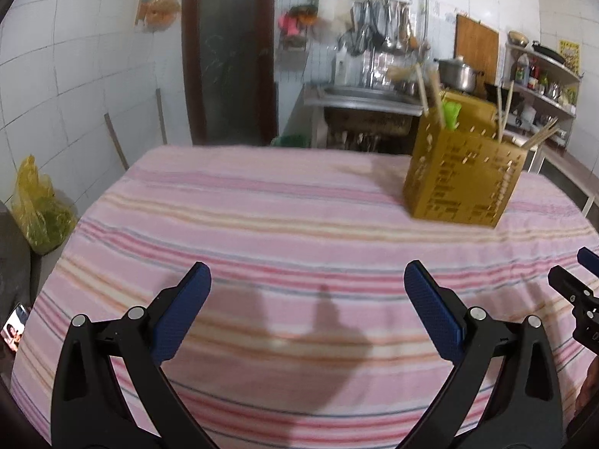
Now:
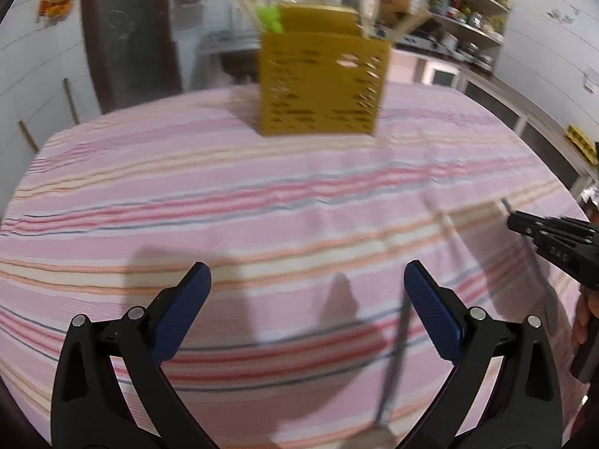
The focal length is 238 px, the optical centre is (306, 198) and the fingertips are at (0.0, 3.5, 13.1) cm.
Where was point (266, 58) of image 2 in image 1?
[441, 152]
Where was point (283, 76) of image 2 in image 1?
[445, 169]
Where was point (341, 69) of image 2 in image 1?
[487, 169]
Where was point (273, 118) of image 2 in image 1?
[429, 206]
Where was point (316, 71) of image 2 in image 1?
[472, 169]
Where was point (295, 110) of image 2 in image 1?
[447, 200]
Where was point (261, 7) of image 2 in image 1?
[445, 107]
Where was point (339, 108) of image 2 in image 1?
[478, 203]
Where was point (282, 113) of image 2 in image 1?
[436, 202]
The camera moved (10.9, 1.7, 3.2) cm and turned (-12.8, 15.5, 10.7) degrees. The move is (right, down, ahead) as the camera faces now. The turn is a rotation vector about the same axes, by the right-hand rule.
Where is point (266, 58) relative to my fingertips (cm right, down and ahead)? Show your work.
In image 1: (441, 152)
Lens distortion: too large to triangulate
Depth ≈ 21.3 cm
Right of the camera ≈ -4.1 cm
Down from the camera ≈ -14.5 cm
Offset = (right, down, depth) - fingertips = (-4.1, -14.5, 21.3) - (0.0, 3.5, 13.1) = (-4.1, -18.0, 8.2) cm
Would closing now pinch that exact spot? no
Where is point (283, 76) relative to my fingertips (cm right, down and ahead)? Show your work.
In image 1: (445, 169)
Lens distortion: too large to triangulate
Depth ≈ 23.2 cm
Right of the camera ≈ -2.5 cm
Down from the camera ≈ -13.2 cm
Offset = (right, down, depth) - fingertips = (-2.5, -13.2, 23.2) - (0.0, 3.5, 13.1) = (-2.5, -16.7, 10.1) cm
Would closing now pinch that exact spot? no
